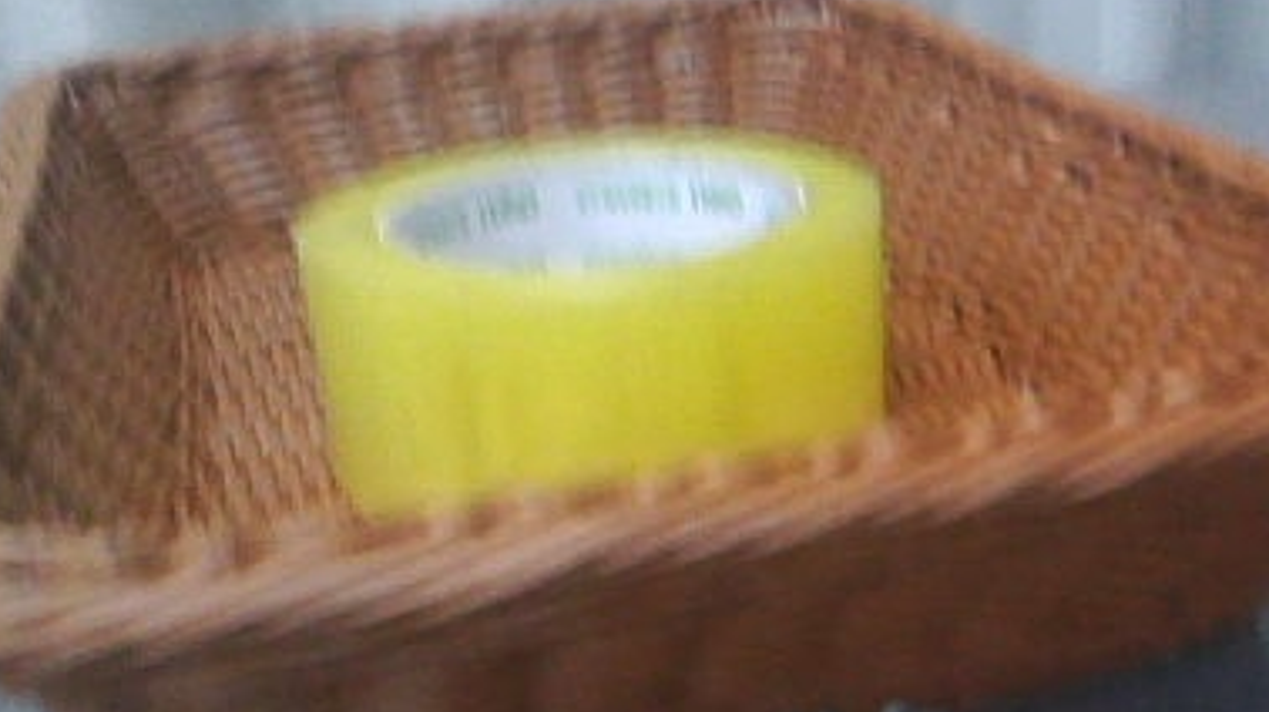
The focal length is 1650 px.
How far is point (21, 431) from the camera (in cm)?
24.6
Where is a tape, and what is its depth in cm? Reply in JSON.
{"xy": [595, 310], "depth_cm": 26.4}
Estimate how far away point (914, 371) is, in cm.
36.1
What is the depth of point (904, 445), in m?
0.206
